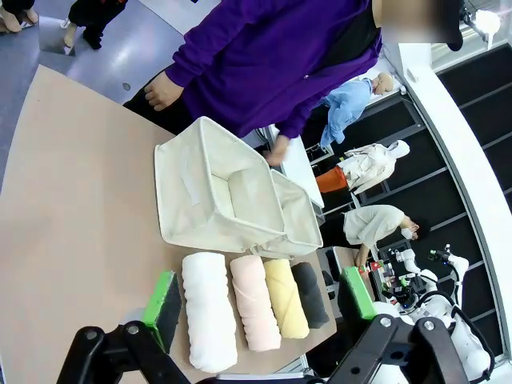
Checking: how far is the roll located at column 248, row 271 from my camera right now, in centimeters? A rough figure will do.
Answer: The roll located at column 248, row 271 sits about 62 cm away.
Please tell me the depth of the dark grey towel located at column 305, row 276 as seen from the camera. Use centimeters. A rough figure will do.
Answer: 89 cm from the camera.
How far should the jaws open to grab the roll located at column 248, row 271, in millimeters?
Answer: I'd put it at 72 mm.
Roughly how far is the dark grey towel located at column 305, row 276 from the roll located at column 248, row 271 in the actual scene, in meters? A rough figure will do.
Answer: Looks like 0.34 m.
